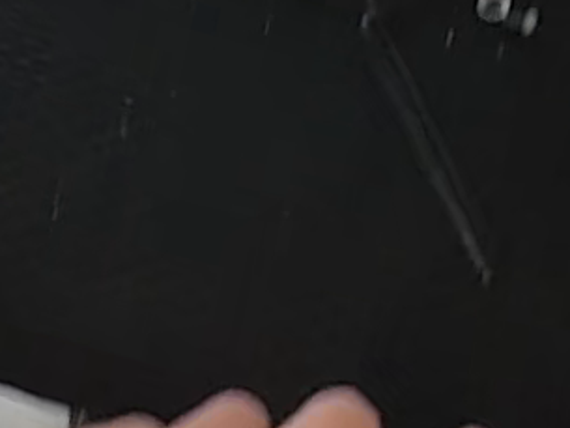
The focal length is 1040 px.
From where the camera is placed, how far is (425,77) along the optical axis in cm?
36.9

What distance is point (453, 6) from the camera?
37.9cm

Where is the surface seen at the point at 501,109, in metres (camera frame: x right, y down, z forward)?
(0.076, -0.036, 0.364)

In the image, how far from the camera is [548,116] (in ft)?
1.18

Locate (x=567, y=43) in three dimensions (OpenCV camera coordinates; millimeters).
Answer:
(100, -60, 370)

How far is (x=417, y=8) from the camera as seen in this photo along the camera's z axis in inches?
14.90

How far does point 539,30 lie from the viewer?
0.37 m

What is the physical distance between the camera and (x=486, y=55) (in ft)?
1.22

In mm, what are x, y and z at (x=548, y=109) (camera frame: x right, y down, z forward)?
(91, -36, 362)

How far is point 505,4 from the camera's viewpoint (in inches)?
14.85

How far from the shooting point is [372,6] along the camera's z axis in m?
0.38

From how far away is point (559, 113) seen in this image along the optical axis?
362 millimetres
